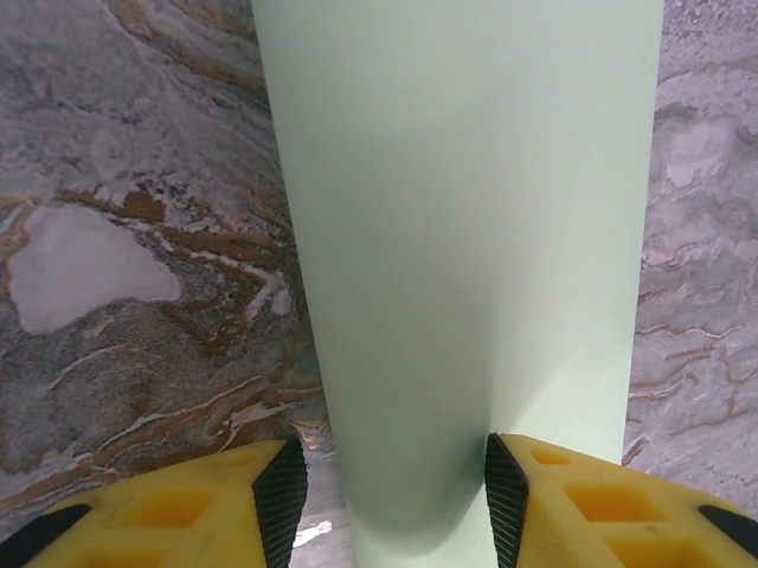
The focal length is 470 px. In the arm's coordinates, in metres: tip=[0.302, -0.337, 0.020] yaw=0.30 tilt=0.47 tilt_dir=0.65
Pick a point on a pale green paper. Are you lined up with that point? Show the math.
Pale green paper: pixel (464, 139)
Going straight down, the gripper lands at: (380, 445)
Offset right in the image ≈ 0.017 m
Offset up in the image ≈ 0.061 m
Image right, in the arm's axes = (cos(yaw), sin(yaw)) = (cos(0.30), sin(0.30)) = (0.955, 0.296)
Image up, in the arm's axes = (-sin(yaw), cos(yaw)) = (-0.296, 0.955)
Move = offset right × image right + offset up × image up = 0.017 × (0.955, 0.296) + 0.061 × (-0.296, 0.955) = (-0.002, 0.063) m
Target = tip + move = (0.302, -0.337) + (-0.002, 0.063) = (0.300, -0.274) m
Length of the move = √((-0.002)² + 0.063²) = 0.063 m
Lined up (within 0.02 m)? 0.063 ≥ 0.02, so no
